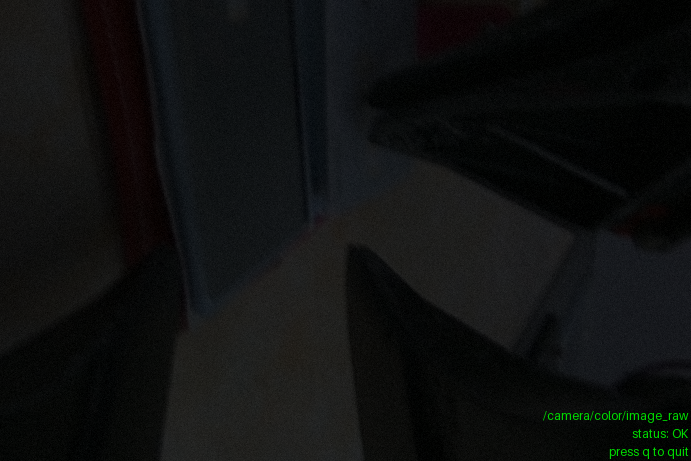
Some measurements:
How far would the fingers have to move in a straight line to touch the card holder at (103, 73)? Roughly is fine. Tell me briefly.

Around 2 inches to the card holder at (103, 73).

